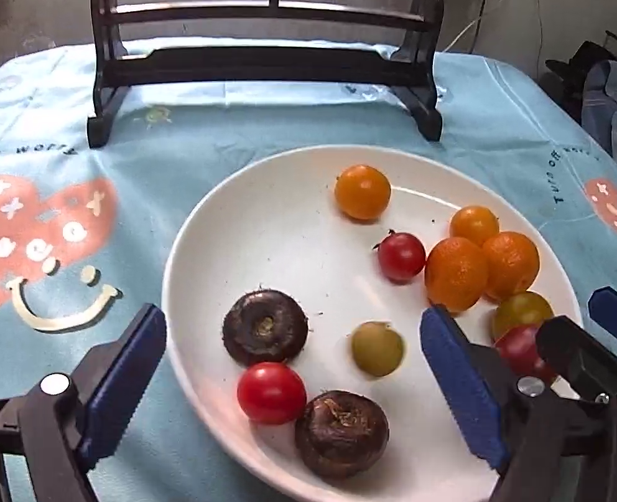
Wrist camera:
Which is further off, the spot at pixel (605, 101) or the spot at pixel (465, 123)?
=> the spot at pixel (605, 101)
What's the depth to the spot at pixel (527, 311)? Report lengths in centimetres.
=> 19.5 cm
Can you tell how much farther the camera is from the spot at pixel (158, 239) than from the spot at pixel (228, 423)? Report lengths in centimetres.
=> 9.1 cm
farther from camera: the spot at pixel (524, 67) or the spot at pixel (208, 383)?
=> the spot at pixel (524, 67)
